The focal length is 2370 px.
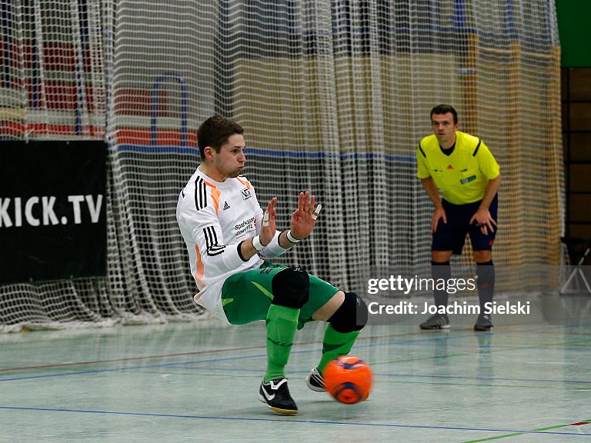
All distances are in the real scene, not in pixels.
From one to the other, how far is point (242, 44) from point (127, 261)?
328 centimetres

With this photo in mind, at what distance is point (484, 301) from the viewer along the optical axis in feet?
63.8

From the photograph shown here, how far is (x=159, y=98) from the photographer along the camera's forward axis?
2216 cm

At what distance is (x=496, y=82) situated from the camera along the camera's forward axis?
29.1 meters

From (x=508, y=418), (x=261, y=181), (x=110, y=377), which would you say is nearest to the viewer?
(x=508, y=418)

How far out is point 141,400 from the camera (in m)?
11.1

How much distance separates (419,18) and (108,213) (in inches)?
291

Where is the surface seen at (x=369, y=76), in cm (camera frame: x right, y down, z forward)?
(80, -157, 2560)

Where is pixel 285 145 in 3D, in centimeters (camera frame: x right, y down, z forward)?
(-10, -79, 2456)

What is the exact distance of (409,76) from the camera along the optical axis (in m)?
26.8

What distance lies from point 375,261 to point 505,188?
151 inches

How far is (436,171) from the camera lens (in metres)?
19.1

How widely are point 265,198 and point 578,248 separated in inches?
331

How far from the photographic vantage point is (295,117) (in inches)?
974

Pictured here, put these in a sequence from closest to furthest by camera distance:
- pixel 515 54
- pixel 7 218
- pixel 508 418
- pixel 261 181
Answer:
1. pixel 508 418
2. pixel 7 218
3. pixel 261 181
4. pixel 515 54

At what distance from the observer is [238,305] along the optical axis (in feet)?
34.5

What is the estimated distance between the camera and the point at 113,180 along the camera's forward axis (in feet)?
68.7

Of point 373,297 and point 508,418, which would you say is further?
point 373,297

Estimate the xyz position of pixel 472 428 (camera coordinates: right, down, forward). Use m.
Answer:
(0.67, 0.79, 9.03)

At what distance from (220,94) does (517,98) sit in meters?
6.99

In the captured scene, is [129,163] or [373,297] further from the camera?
[373,297]

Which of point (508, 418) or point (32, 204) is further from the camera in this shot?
point (32, 204)

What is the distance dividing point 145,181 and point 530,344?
5.76m
